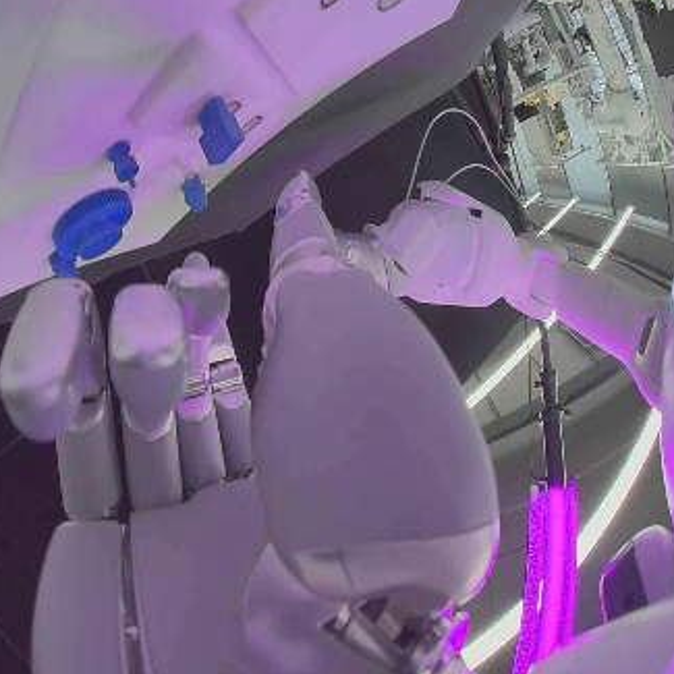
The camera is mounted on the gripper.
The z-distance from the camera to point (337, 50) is 6 in.
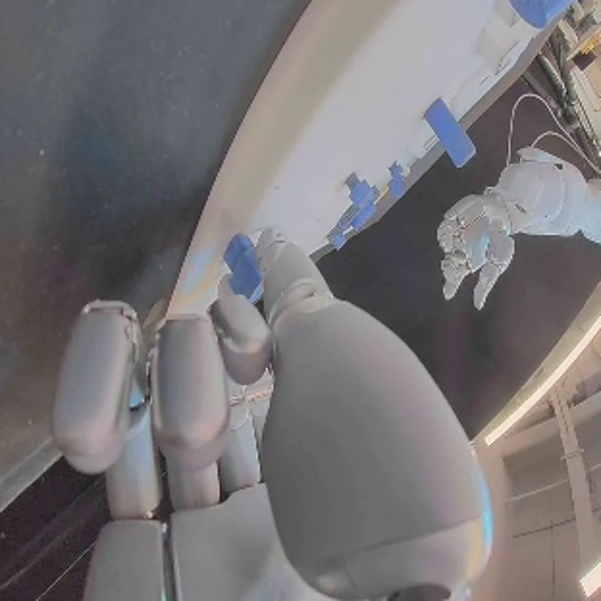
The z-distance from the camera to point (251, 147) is 3 in.
